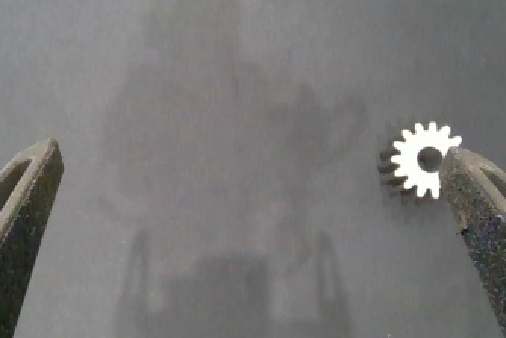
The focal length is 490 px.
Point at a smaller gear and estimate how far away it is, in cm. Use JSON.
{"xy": [414, 155], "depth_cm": 27.1}
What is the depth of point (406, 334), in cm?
28.1
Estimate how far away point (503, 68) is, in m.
0.301
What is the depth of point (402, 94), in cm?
30.0
